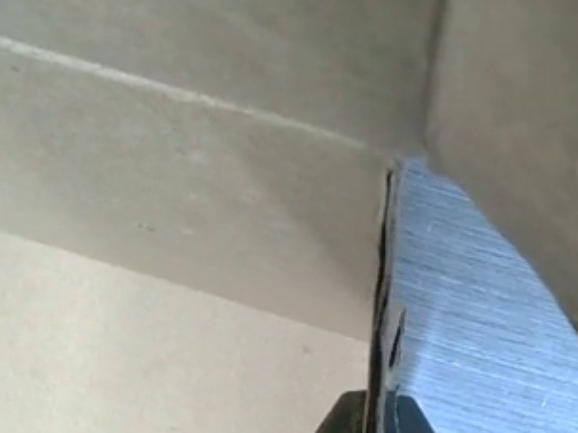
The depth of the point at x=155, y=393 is 33.2 cm.
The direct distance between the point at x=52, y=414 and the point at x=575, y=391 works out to 23.7 cm.
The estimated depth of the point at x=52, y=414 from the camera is 34.5 cm.
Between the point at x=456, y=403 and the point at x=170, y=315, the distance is 13.4 cm.
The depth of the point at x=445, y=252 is 33.4 cm.
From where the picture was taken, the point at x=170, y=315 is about 33.1 cm away.
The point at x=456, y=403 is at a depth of 32.9 cm.
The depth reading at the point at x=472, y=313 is 33.0 cm.
